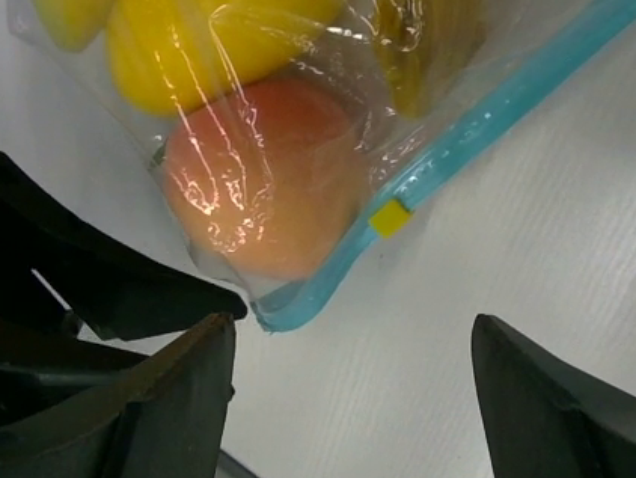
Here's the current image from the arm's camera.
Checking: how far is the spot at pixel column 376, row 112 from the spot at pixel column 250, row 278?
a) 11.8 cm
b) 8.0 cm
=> b)
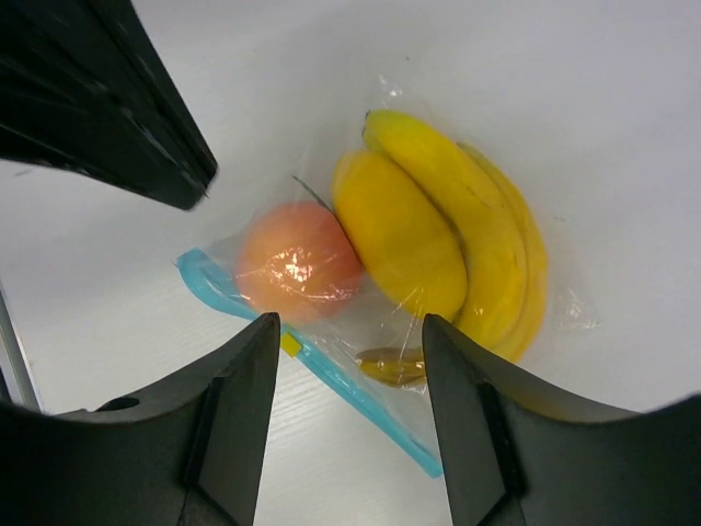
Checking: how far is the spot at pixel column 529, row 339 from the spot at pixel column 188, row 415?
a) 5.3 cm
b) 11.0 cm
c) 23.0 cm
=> c)
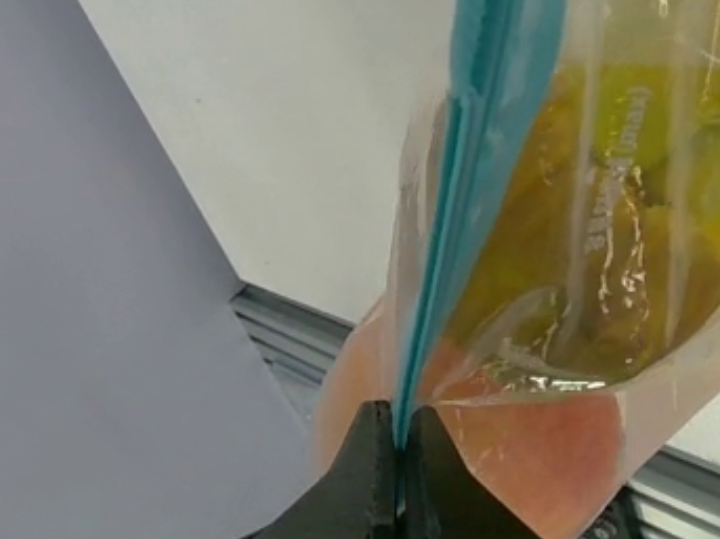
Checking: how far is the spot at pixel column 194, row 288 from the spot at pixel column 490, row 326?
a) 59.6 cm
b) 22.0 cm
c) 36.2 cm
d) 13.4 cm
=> a)
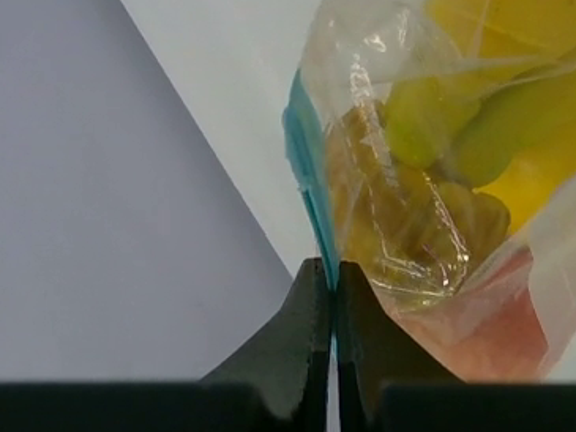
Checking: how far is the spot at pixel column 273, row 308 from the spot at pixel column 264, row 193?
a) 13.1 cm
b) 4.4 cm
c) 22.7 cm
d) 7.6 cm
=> c)
